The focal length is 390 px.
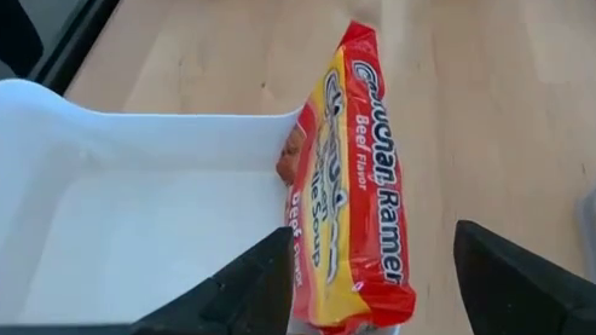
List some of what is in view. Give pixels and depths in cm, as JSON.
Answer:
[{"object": "red-orange noodle packet", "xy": [351, 183], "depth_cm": 14.0}, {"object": "white tray", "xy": [90, 146], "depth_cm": 24.6}]

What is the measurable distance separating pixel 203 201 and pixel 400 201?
0.502 ft

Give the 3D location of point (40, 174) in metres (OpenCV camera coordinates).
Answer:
(-0.147, 0.004, 0.236)

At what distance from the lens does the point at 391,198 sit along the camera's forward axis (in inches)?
5.51

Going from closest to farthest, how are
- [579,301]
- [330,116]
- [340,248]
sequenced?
[579,301] < [340,248] < [330,116]

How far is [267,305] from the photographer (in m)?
0.079

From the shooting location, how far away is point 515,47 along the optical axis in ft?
1.157

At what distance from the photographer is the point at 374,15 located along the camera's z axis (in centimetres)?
37.0

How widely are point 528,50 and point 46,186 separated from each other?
0.399 meters

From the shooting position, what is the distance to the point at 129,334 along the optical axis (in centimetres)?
3.7

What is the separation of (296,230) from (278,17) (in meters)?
0.243

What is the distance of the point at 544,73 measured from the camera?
0.336 m

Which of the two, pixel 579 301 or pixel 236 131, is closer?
pixel 579 301

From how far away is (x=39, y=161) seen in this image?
0.231m

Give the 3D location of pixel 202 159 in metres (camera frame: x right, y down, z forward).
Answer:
(-0.061, -0.005, 0.260)

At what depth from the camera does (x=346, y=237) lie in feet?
0.432

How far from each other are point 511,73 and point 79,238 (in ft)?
1.167

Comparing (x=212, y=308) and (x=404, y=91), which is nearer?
(x=212, y=308)
